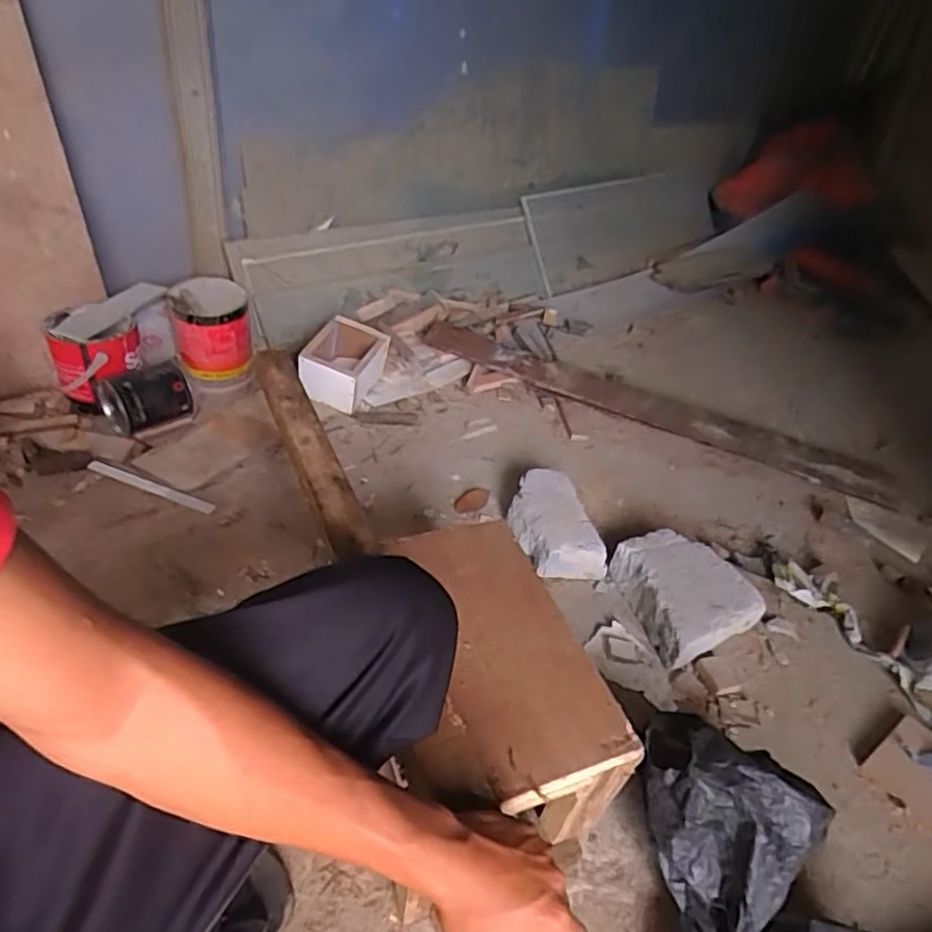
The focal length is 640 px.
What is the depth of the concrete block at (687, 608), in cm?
99.8
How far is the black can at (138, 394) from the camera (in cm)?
115.7
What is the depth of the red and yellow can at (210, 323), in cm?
132.3
